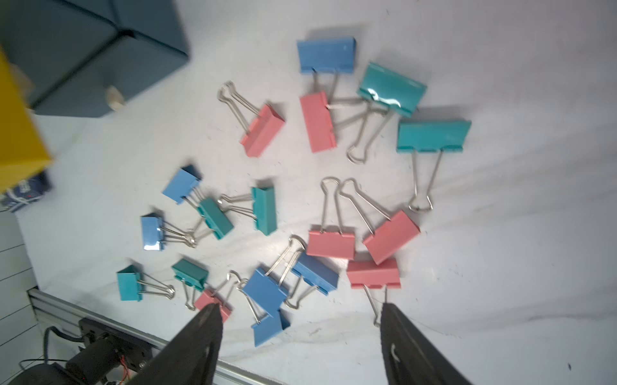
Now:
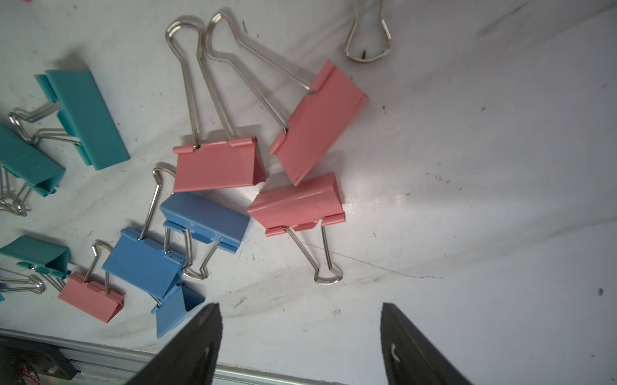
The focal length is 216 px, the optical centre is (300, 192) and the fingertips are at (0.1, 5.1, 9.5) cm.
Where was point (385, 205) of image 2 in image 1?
[424, 282]
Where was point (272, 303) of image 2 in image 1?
[338, 336]
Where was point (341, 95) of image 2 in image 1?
[405, 225]
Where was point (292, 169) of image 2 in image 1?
[376, 255]
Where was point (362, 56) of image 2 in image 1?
[417, 209]
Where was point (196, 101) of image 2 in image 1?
[325, 210]
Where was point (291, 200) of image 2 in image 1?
[371, 270]
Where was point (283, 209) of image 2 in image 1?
[365, 275]
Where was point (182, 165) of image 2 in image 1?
[312, 240]
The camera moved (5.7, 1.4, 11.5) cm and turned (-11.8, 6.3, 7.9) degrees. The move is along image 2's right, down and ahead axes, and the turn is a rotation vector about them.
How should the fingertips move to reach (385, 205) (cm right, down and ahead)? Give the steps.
Match in image 1: (424, 282)
Lens distortion: small
With the camera's turn undone = (424, 282) rotated by (11.8, -6.3, -7.9) degrees = (396, 216)
Parallax in x = 396 - 385 = 11 px
Pixels from centre = 396 - 300 = 96 px
Depth = (focal length * move right - pixels from centre * move ahead) / parallax = (216 * 5.7 - 96 * 11.5) / 11 = (1231.2 - 1104) / 11 = 127.2 / 11 = 11.6 cm
Right of the camera = (x - centre x) * depth / focal length = (385 - 300) * 11.6 / 216 = 4.6 cm
Down from the camera = (y - centre y) * depth / focal length = (205 - 192) * 11.6 / 216 = 0.7 cm
From the fingertips = (right, down, depth) - fingertips = (4.6, 0.7, 11.6) - (0.1, 5.1, 9.5) = (4.5, -4.4, 2.1) cm
Between the fingers? no
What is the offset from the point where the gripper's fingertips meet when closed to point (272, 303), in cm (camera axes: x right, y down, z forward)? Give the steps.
Match in image 1: (338, 336)
Lens distortion: small
With the camera's turn undone = (338, 336) rotated by (11.8, -6.3, -7.9) degrees = (326, 273)
Parallax in x = 326 - 272 = 54 px
Pixels from centre = 326 - 300 = 26 px
Depth = (focal length * move right - pixels from centre * move ahead) / parallax = (216 * 5.7 - 26 * 11.5) / 54 = (1231.2 - 299) / 54 = 932.2 / 54 = 17.3 cm
Right of the camera ~ -2.3 cm
Down from the camera ~ 8.3 cm
From the fingertips = (right, down, depth) - fingertips = (-2.3, 8.3, 17.3) - (0.1, 5.1, 9.5) = (-2.4, 3.2, 7.8) cm
Between the fingers? no
